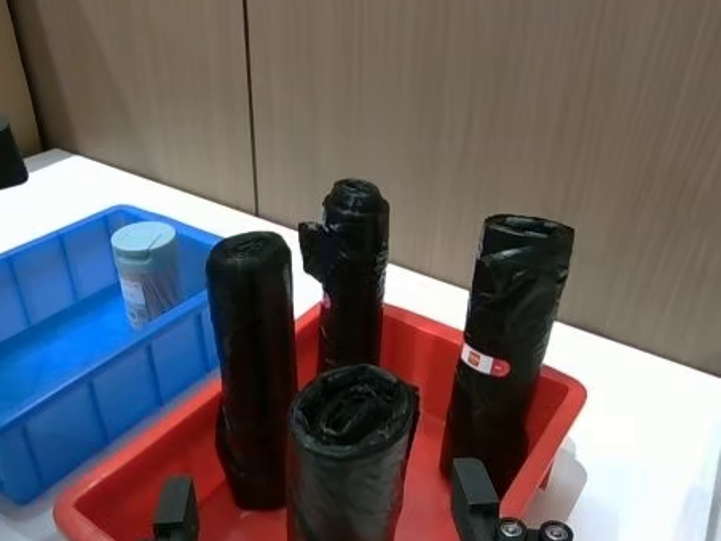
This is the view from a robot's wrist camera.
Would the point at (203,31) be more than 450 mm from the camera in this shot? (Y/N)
Y
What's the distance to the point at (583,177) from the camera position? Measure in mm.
Along the camera's viewing axis, the point at (583,177) is 487 mm out.
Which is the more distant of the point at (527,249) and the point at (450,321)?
Comparing the point at (527,249) with the point at (450,321), the object at greater depth is the point at (450,321).
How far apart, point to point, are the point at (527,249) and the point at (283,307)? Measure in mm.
A straight line from the point at (527,249) to the point at (283,307) would be 122 mm long.
